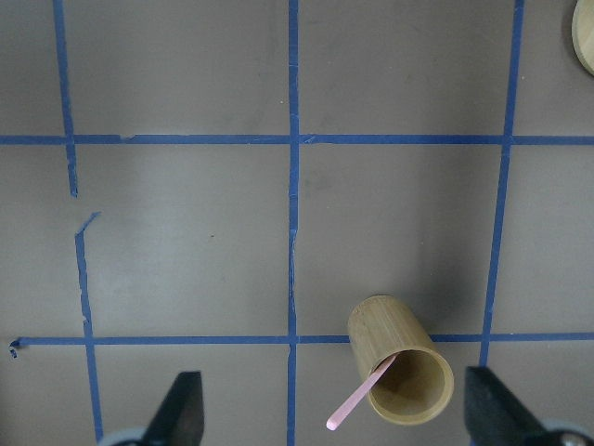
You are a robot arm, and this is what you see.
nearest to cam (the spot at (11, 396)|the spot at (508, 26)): the spot at (508, 26)
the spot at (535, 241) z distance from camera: 20 in
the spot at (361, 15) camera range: 18 in
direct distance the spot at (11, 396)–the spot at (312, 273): 16 in
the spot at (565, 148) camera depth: 19 in
